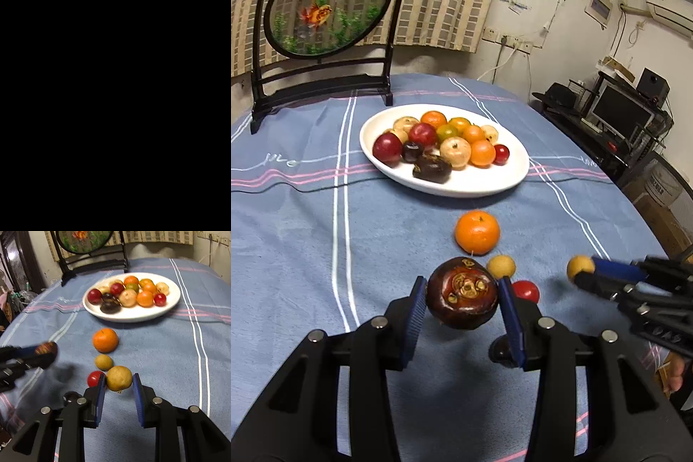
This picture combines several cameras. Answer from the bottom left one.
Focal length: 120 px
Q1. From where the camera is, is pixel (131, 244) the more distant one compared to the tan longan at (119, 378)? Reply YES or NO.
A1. YES.

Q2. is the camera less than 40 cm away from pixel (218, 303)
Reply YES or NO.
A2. YES.

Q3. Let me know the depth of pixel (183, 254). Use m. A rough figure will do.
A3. Around 0.76 m.

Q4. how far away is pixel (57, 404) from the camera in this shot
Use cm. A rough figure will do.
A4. Around 17 cm.

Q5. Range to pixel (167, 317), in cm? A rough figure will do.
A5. Around 24 cm.

